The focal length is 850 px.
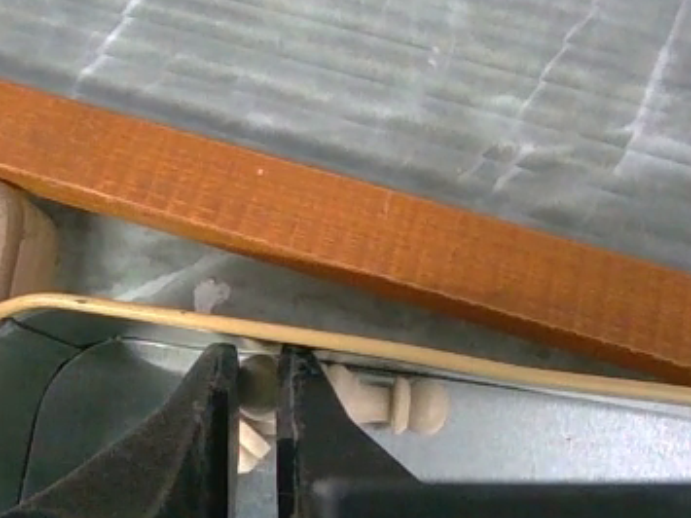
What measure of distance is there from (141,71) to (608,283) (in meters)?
0.114

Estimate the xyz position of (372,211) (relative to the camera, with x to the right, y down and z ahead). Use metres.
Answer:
(0.005, -0.009, 0.167)

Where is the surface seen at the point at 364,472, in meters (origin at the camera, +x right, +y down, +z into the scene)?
(0.002, 0.023, 0.090)

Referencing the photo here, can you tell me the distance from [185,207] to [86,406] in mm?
45

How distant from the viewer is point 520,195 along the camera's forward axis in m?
0.191

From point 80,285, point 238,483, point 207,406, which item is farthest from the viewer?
point 80,285

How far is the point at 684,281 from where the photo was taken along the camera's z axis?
166 millimetres

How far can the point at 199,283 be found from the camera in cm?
18.7

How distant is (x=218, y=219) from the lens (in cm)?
16.4

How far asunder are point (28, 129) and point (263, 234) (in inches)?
2.14

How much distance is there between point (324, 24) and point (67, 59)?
2.41 inches

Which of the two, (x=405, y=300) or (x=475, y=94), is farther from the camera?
(x=475, y=94)

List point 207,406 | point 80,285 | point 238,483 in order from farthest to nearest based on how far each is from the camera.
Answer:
point 80,285 > point 238,483 > point 207,406

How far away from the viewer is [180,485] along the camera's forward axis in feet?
0.282

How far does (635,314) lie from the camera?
163 millimetres

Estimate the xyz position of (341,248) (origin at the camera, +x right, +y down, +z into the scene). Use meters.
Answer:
(-0.001, -0.002, 0.163)

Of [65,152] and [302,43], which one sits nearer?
[65,152]

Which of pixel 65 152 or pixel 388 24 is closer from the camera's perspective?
pixel 65 152

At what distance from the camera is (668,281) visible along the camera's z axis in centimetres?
16.6

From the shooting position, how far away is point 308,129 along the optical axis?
0.636ft

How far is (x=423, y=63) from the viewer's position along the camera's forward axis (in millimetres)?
198

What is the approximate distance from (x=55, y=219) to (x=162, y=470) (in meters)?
0.113
